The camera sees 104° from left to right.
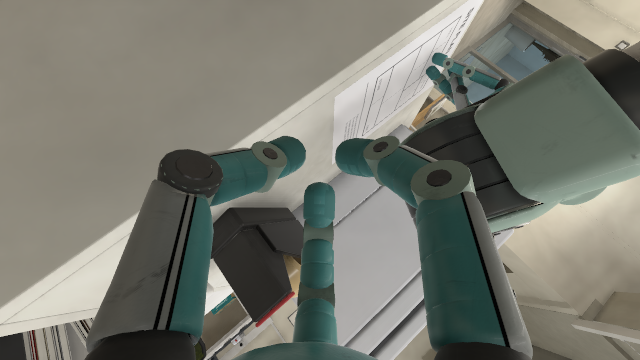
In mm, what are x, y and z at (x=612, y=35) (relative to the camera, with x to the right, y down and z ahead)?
(3149, -1555, 2694)

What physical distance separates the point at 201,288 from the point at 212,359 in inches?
174.92

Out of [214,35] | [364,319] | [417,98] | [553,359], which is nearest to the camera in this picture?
[214,35]

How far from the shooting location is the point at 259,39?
0.287m

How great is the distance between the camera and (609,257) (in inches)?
101.26

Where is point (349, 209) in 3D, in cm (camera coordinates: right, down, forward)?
(6.6, 6.6, 55.8)

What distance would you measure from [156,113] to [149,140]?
3.1cm

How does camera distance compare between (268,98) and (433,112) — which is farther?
(433,112)

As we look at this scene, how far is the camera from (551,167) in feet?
0.453

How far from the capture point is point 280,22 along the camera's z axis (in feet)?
0.967

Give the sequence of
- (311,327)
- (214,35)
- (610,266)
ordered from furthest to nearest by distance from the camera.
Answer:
(610,266) > (214,35) > (311,327)

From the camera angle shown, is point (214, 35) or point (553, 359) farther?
point (553, 359)

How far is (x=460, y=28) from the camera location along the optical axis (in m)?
0.407

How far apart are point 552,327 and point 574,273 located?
0.861m

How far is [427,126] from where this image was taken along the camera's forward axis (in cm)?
18.4

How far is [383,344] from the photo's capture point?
0.477 m

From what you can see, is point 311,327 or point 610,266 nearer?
point 311,327

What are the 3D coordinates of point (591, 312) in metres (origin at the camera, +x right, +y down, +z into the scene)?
(2.611, 1.274, 2.407)

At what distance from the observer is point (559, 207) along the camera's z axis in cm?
275.5

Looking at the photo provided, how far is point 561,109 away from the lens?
0.448ft

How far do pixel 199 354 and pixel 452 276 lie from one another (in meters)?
2.322

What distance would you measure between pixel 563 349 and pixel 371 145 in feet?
15.054

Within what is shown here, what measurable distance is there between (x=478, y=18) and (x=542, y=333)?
400.1 cm
